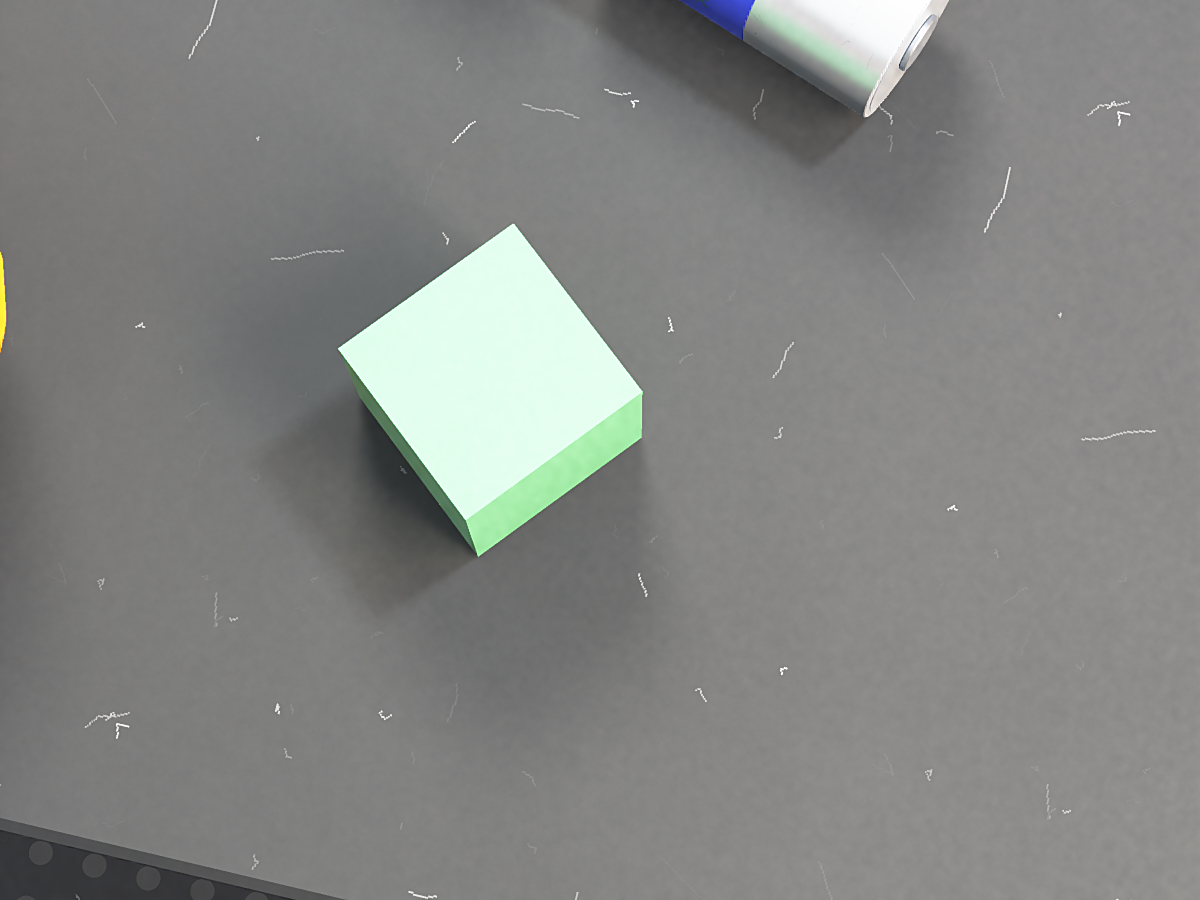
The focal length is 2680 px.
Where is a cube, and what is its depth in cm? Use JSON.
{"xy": [495, 389], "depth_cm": 45.3}
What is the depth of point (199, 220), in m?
0.498
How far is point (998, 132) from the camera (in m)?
0.500
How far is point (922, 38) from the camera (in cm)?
48.2
